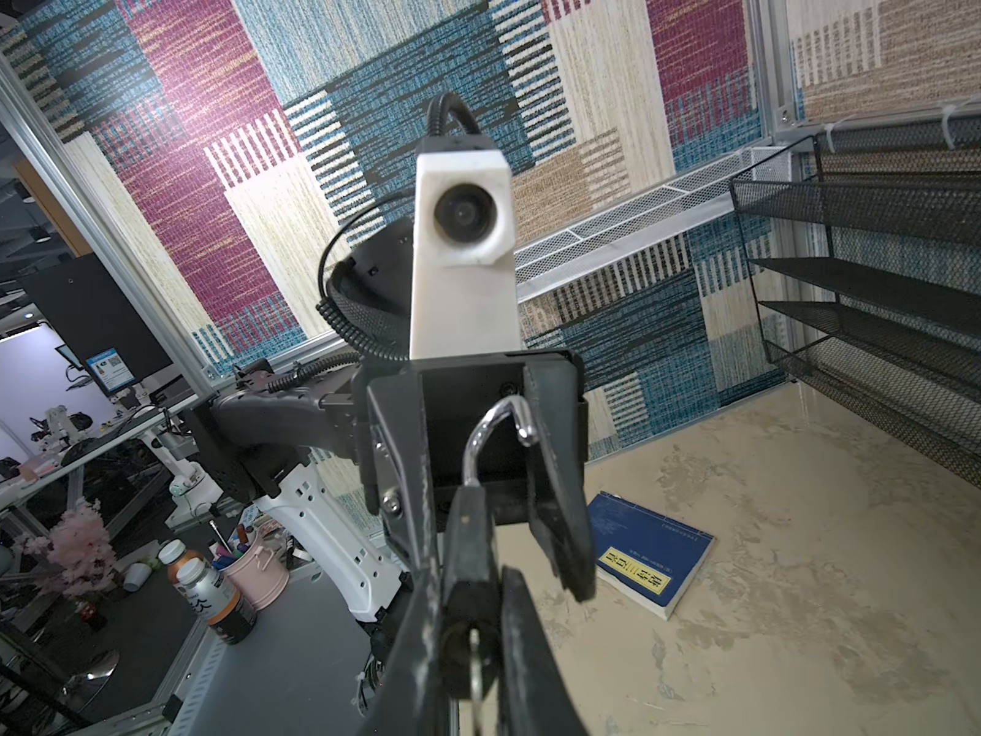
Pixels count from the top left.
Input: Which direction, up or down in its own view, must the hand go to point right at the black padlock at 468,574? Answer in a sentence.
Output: In image space, the end effector points at the black padlock at 468,574 after moving up.
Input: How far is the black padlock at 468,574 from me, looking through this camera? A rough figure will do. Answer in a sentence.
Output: In camera coordinates, the black padlock at 468,574 has a depth of 3 inches.
